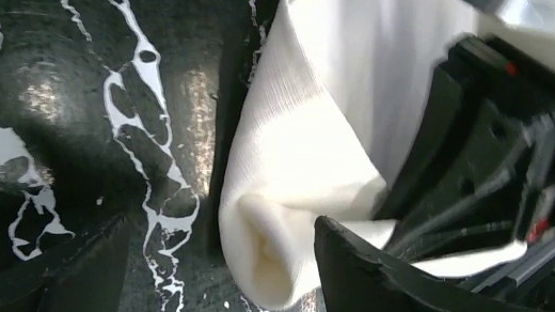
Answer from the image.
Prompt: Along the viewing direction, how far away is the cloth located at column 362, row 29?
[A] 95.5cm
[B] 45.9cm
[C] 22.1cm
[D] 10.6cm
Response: C

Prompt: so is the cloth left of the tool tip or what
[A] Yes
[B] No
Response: B

